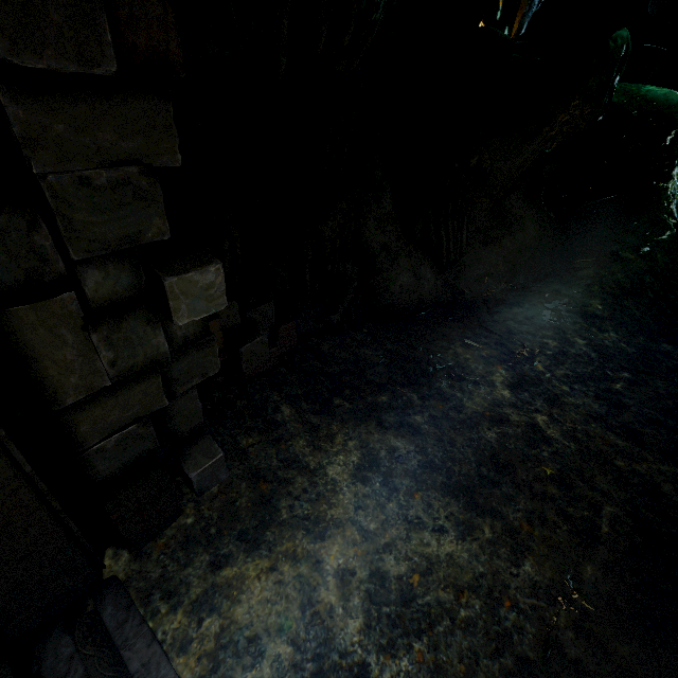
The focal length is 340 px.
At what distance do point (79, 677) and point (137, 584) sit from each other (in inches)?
18.8

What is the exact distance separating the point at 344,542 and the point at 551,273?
7.74 m

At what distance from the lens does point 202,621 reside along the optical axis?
2.25m

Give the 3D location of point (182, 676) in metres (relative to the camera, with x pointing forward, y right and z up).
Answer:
(2.04, -0.94, -2.03)

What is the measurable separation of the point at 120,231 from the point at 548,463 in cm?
404

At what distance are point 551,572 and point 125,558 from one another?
10.3 feet

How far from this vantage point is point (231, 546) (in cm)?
259

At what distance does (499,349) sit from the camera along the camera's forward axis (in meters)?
5.35

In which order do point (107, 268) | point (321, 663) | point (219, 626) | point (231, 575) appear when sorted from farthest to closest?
point (231, 575) → point (219, 626) → point (321, 663) → point (107, 268)

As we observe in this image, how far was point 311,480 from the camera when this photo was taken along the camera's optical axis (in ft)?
10.2

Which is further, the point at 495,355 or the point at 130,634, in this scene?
the point at 495,355

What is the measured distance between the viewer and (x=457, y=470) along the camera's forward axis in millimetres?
3279

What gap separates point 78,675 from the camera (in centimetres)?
194

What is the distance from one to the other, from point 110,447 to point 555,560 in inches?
132

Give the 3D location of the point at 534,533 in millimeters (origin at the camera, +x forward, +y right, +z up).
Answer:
(2814, 1623, -1614)

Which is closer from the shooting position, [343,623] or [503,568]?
[343,623]

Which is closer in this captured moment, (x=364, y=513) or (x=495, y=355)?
(x=364, y=513)

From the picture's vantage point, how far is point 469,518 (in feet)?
9.47

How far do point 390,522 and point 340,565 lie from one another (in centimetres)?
53

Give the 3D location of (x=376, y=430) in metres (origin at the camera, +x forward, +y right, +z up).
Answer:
(3.67, 0.41, -0.99)

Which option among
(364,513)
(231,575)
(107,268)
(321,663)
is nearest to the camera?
(107,268)

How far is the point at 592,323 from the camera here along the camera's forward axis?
20.5ft

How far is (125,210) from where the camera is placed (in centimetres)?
164
